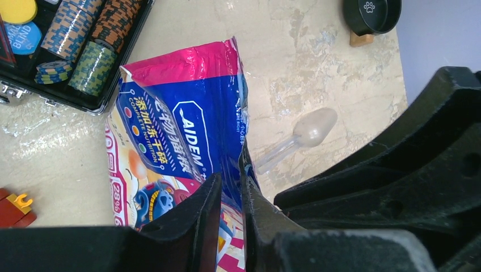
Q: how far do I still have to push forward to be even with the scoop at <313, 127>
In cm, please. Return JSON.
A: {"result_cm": 28}
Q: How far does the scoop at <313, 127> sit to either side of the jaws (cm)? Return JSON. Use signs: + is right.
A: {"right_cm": 16}
